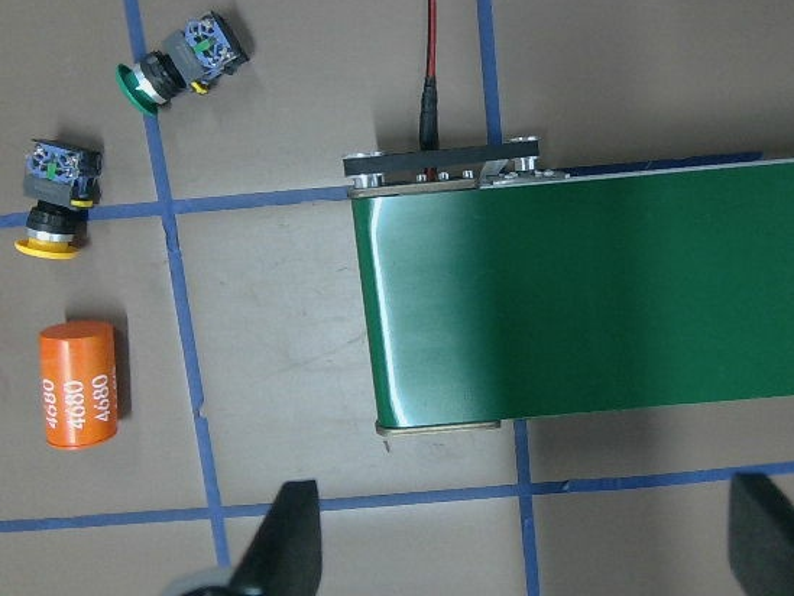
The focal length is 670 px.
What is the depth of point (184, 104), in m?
0.471
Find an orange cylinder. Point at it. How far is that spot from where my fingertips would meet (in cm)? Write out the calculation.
Where the fingertips would meet: at (518, 492), depth ≈ 16.0 cm
Orange cylinder: at (75, 349), depth ≈ 46.1 cm
Forward = object depth - fingertip depth = 46.1 - 16.0 = 30.1 cm
Right of the fingertips ≈ -28.2 cm
Down from the fingertips ≈ 1.0 cm
Straight-line distance = √(forward² + right² + down²) = √(30.1² + (-28.2)² + 1.0²) = 41.3 cm
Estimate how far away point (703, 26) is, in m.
0.458
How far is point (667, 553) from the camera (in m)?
0.525
